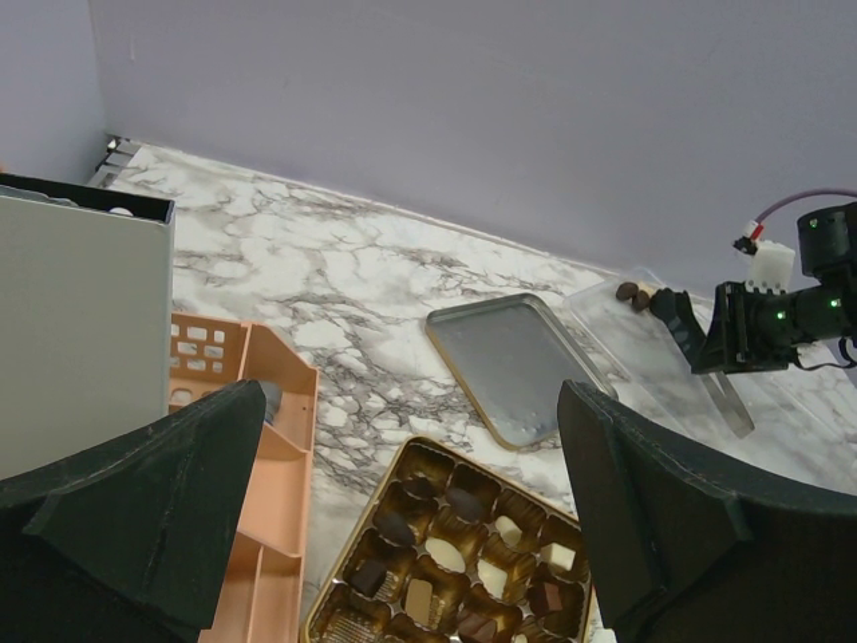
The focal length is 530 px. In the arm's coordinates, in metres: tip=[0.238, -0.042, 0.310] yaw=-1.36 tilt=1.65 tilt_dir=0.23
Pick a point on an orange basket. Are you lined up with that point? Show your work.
Orange basket: pixel (216, 354)
Where the gripper would land if lowered vertically: below the image
Error right in the image: about -0.098 m
Error up in the image: about 0.200 m
Image right, in the arm's axes = (cos(yaw), sin(yaw)) = (cos(-1.36), sin(-1.36)) = (0.209, -0.978)
Image up, in the arm's axes = (-sin(yaw), cos(yaw)) = (0.978, 0.209)
Move = error right * image right + error up * image up = -0.098 * (0.209, -0.978) + 0.200 * (0.978, 0.209) = (0.175, 0.138) m
Goal = tip + move = (0.238, -0.042) + (0.175, 0.138) = (0.413, 0.096) m
Distance to move = sqrt(0.175^2 + 0.138^2) = 0.223 m
Lined up (within 0.02 m)? 0.223 >= 0.02, so no
